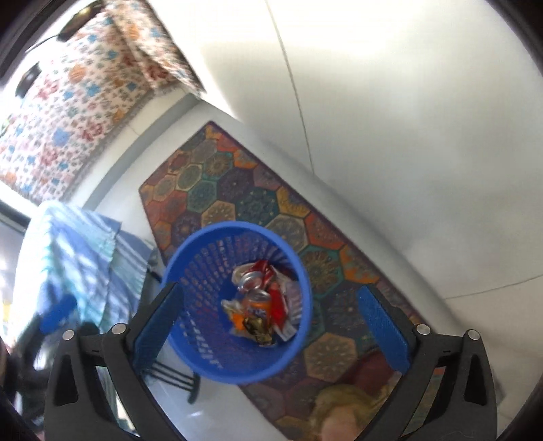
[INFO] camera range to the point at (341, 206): 0.551 m
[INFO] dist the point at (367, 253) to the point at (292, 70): 0.443 m
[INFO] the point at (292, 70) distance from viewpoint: 0.233 m
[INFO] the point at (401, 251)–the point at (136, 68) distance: 1.166 m
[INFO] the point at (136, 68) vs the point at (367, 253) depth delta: 0.096 m
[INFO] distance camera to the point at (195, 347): 0.304 m
